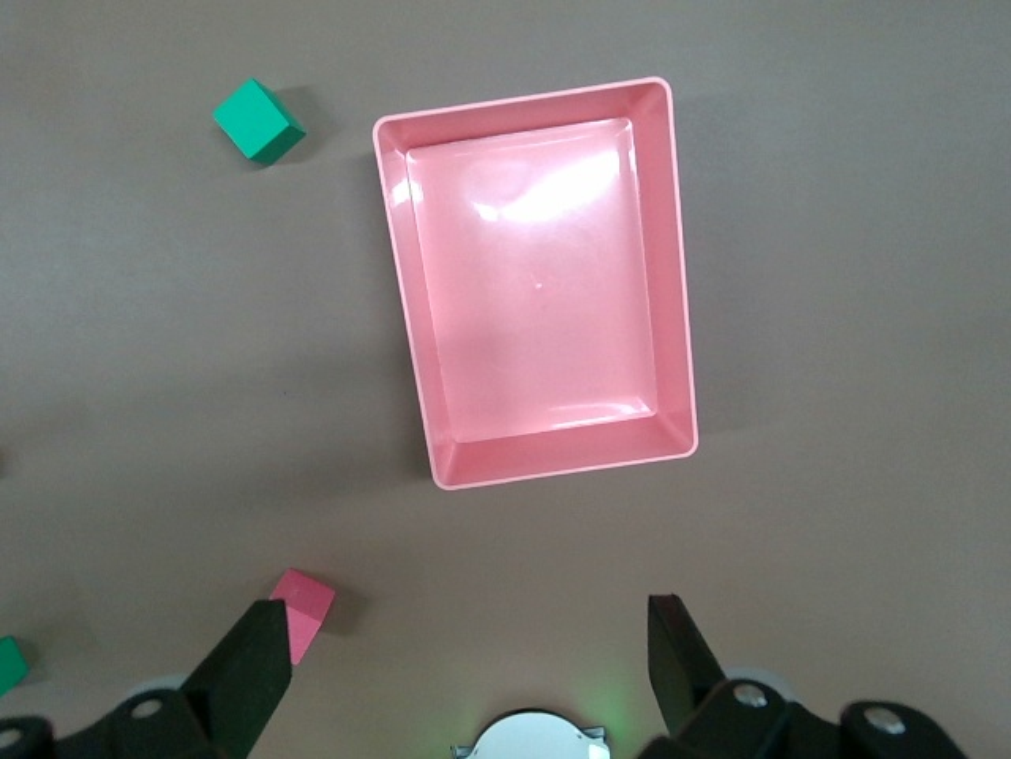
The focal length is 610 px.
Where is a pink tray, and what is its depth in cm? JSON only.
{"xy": [680, 268], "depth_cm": 51.4}
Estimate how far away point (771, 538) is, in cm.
68.1
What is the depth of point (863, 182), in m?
0.593
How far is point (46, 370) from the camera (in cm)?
62.5
